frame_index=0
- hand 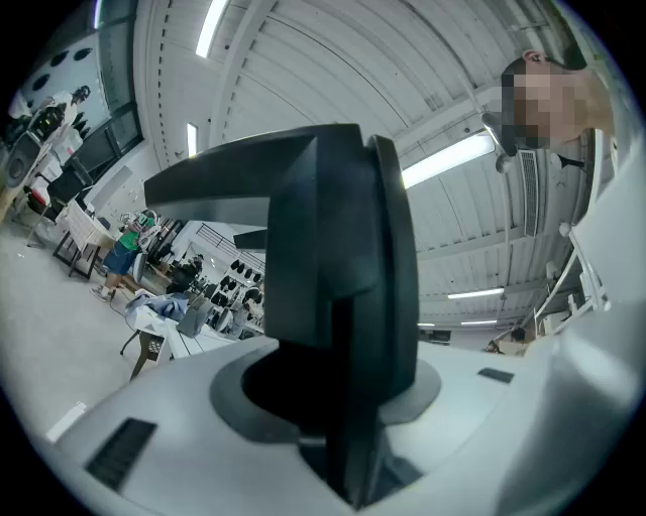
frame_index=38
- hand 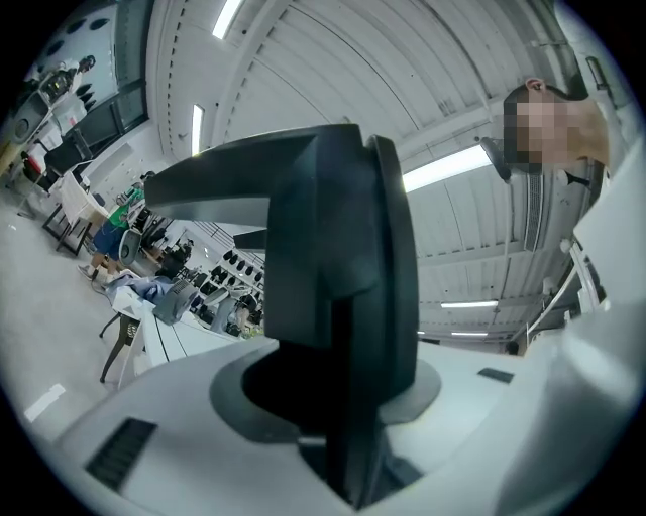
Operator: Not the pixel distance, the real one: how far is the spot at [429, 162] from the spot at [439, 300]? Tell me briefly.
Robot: My estimate is 11.6 ft.
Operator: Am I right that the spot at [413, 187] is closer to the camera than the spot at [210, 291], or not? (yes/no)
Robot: Yes
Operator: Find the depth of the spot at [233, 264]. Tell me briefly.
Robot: It's roughly 9.2 ft from the lens.
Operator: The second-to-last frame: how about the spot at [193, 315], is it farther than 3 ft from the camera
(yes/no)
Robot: No
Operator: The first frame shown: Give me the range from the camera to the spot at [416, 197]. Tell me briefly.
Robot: 5.5 ft from the camera.
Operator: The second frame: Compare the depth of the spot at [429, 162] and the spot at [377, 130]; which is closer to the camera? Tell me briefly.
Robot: The spot at [429, 162] is closest.
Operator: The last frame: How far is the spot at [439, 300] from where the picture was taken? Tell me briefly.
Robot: The camera is 10.7 ft from the spot at [439, 300].
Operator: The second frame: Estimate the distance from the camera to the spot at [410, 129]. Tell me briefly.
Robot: 3.4 ft, roughly.
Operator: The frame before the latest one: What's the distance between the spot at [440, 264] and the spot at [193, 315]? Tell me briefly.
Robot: The distance is about 11.4 ft.
